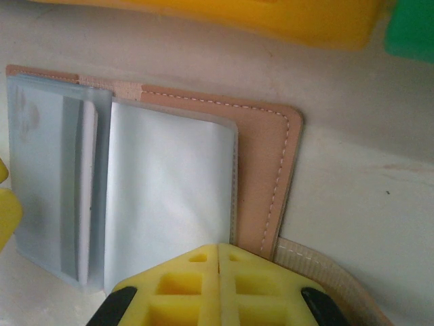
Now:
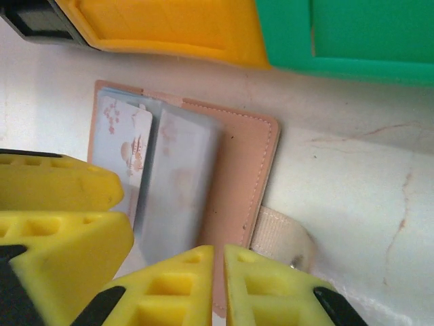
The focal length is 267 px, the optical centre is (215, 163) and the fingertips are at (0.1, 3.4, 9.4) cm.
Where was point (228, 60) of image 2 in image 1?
[272, 28]
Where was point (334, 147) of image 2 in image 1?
[423, 179]
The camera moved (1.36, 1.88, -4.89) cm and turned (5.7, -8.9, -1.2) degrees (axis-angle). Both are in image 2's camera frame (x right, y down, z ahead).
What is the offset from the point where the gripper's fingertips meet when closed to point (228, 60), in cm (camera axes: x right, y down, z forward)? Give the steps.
In image 1: (272, 28)
Lens distortion: small
Without the rotation = (272, 28) rotated by (-5.7, 8.9, 1.2) degrees = (316, 56)
Shift in x = 316 - 228 = 88 px
Pixels from centre = 316 - 215 = 101 px
Depth = (focal length * move right - pixels from centre * move ahead) / shift = (267 * 1.36 - 101 * (-4.89)) / 88 = (363.12 - (-493.89)) / 88 = 857.01 / 88 = 9.7 cm
Right of the camera = (x - centre x) * depth / focal length = (228 - 215) * 9.7 / 267 = 0.5 cm
Down from the camera = (y - centre y) * depth / focal length = (60 - 163) * 9.7 / 267 = -3.7 cm
Offset = (right, down, depth) - fingertips = (0.5, -3.7, 9.7) - (0.1, 3.4, 9.4) = (0.4, -7.1, 0.3) cm
Between the fingers? no
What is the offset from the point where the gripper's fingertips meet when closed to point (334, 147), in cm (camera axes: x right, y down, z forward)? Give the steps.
In image 1: (423, 179)
Lens distortion: small
Without the rotation = (423, 179) rotated by (-5.7, 8.9, 1.2) degrees = (502, 216)
Shift in x = 502 - 334 = 168 px
Pixels from centre = 502 - 215 = 287 px
Depth = (focal length * move right - pixels from centre * move ahead) / shift = (267 * 1.36 - 287 * (-4.89)) / 168 = (363.12 - (-1403.43)) / 168 = 1766.55 / 168 = 10.5 cm
Right of the camera = (x - centre x) * depth / focal length = (334 - 215) * 10.5 / 267 = 4.7 cm
Down from the camera = (y - centre y) * depth / focal length = (147 - 163) * 10.5 / 267 = -0.6 cm
Offset = (right, down, depth) - fingertips = (4.7, -0.6, 10.5) - (0.1, 3.4, 9.4) = (4.6, -4.0, 1.1) cm
Between the fingers? no
